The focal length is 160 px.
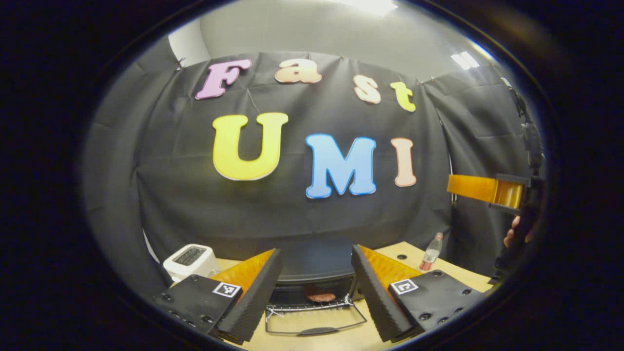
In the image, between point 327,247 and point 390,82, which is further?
point 390,82

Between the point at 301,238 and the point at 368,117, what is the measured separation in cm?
74.9

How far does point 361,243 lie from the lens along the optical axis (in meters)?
0.708

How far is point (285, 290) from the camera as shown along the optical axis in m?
0.380

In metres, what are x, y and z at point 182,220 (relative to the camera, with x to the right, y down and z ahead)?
(-0.601, 0.215, 0.510)

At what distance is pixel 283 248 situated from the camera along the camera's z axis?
461 mm

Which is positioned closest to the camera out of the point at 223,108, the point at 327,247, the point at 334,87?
the point at 327,247

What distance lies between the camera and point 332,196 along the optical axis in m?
0.669

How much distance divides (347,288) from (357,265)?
0.354 meters

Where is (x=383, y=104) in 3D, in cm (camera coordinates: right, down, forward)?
(41.3, -49.1, 73.5)

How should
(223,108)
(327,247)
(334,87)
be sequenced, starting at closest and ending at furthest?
1. (327,247)
2. (223,108)
3. (334,87)

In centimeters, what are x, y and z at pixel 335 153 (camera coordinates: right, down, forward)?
(10.3, -12.7, 66.7)

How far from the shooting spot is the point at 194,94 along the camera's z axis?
0.528 metres

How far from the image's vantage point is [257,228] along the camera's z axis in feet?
1.968

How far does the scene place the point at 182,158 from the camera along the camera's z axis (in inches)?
20.24

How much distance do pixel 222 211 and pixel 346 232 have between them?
57.2 centimetres

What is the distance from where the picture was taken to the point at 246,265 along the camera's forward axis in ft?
0.330

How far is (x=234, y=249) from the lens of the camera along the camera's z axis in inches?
22.80

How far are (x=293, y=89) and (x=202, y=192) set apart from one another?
2.217ft

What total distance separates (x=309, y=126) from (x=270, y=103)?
22.9 cm

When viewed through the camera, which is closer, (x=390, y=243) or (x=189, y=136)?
(x=189, y=136)

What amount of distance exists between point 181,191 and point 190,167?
0.437 feet

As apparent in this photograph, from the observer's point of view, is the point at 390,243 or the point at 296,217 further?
the point at 390,243
